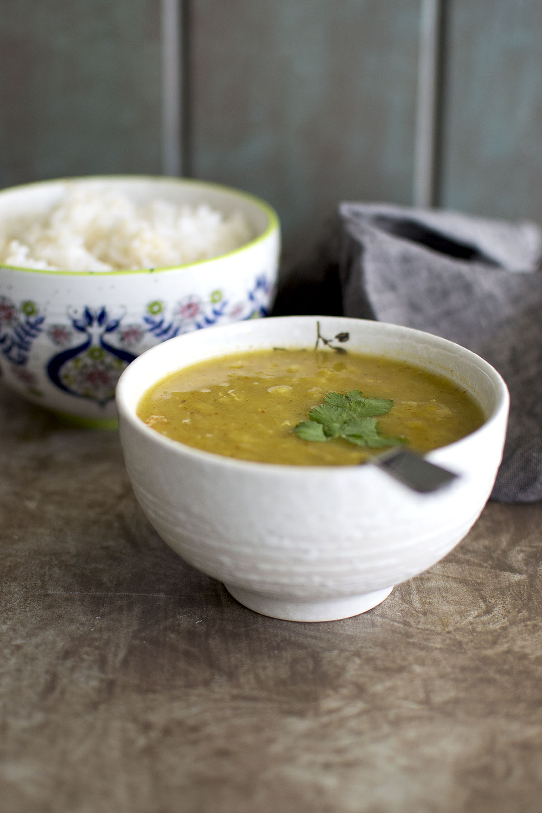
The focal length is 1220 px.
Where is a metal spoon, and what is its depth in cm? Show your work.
Location: (413, 470)
Opposite edges: (371, 458), (450, 482)
Size in the image = √((450 - 371)² + (482 - 458)²) = 83 px
Physical size ≈ 2.6 cm
Distance from the camera = focal length × physical size / size in the image = 1220 × 2.6 / 83 = 38.2 cm
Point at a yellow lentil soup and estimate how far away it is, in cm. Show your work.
Location: (286, 399)
Opposite edges: (140, 404), (478, 406)
Size in the image = √((478 - 140)² + (406 - 404)²) = 338 px
Physical size ≈ 12.5 cm
Distance from the camera = focal length × physical size / size in the image = 1220 × 12.5 / 338 = 45.1 cm
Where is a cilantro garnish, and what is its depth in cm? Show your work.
Location: (348, 420)
Opposite edges: (294, 426), (403, 439)
Size in the image = √((403 - 294)² + (439 - 426)²) = 110 px
Physical size ≈ 3.9 cm
Distance from the camera = focal length × physical size / size in the image = 1220 × 3.9 / 110 = 43.3 cm
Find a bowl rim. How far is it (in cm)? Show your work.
Location: (301, 468)
Opposite edges: (119, 422), (505, 390)
Size in the image = √((505 - 119)² + (422 - 390)²) = 387 px
Physical size ≈ 12.6 cm
Distance from the camera = focal length × physical size / size in the image = 1220 × 12.6 / 387 = 39.7 cm
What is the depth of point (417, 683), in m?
0.413
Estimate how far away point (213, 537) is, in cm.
40.0
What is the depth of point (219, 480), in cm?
38.6
